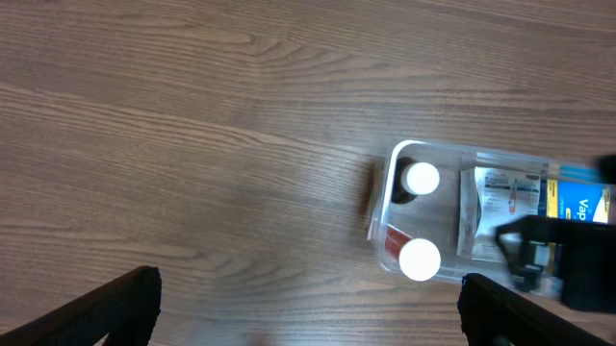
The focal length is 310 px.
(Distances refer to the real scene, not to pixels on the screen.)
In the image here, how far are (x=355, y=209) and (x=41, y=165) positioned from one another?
15.66 inches

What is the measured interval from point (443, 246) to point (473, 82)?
21.9cm

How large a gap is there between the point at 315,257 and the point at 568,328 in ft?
1.126

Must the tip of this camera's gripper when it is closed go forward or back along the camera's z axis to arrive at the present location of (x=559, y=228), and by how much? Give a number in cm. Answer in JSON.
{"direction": "forward", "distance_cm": 15.4}

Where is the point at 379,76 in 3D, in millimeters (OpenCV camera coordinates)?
(91, -127, 406)

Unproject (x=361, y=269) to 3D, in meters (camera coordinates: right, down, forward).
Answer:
(0.066, 0.121, 0.396)

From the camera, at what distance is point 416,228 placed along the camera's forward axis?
40.0cm

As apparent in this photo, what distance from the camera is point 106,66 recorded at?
39.5 cm

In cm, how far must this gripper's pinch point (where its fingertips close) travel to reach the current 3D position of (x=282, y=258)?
30.8

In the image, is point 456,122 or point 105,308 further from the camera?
point 456,122

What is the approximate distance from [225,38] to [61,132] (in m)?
0.239

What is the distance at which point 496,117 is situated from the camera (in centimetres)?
40.9

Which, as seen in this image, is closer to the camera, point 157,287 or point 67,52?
point 157,287

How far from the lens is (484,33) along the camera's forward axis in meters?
0.413

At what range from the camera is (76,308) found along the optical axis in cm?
6.6

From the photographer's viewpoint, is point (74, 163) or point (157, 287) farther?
point (74, 163)

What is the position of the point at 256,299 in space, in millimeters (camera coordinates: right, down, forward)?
(-66, 157, 390)

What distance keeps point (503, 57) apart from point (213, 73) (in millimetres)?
383

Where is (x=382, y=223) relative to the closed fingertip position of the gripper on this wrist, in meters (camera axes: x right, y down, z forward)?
(0.071, 0.014, 0.206)

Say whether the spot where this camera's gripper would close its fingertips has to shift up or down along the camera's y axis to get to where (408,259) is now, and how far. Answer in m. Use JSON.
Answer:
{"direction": "down", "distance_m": 0.037}

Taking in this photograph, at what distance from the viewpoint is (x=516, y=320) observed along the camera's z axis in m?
0.070

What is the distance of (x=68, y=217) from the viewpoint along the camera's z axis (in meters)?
0.386

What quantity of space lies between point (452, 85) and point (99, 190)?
47.2cm

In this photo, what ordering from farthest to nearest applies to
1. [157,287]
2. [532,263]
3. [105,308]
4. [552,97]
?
[552,97], [532,263], [157,287], [105,308]

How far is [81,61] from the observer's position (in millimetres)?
394

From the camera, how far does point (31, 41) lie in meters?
0.394

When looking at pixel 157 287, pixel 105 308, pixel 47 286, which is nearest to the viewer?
pixel 105 308
